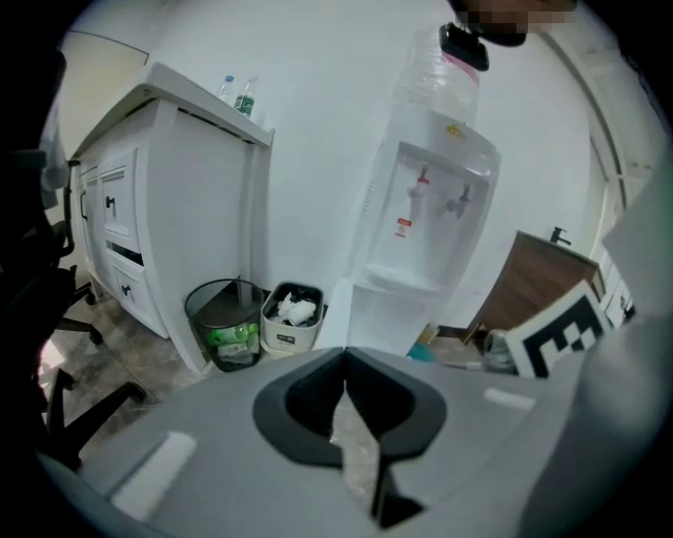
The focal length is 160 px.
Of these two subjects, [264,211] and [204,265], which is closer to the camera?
[204,265]

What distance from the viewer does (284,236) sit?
24.29 inches

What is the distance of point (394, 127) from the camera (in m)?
0.249

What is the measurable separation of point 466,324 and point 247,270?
1.245 m

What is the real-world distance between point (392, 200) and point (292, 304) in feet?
1.532

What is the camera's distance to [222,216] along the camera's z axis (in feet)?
1.483

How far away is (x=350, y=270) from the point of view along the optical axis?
394mm

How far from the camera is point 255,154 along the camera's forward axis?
1.519 feet

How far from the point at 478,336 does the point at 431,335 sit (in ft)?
1.554

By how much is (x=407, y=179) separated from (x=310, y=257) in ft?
1.500

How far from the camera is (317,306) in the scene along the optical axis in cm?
60.8

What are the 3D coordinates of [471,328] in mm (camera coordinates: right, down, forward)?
(816, 363, 769)

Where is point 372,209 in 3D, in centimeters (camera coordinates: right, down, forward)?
(7.3, -12.7, 32.1)

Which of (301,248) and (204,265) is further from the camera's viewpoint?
(301,248)

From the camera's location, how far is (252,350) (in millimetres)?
480

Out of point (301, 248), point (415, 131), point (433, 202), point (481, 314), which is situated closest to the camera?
point (415, 131)

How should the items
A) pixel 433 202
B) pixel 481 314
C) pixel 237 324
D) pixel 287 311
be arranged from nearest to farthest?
pixel 433 202, pixel 237 324, pixel 287 311, pixel 481 314

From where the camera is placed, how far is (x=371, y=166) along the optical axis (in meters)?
0.495

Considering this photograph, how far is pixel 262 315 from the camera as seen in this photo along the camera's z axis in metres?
0.444

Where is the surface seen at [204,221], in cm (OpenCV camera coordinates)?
(-39.6, -14.3, 37.9)

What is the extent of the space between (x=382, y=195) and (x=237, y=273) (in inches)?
25.95

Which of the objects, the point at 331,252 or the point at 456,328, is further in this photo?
the point at 456,328

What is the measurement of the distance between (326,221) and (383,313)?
15.18 inches
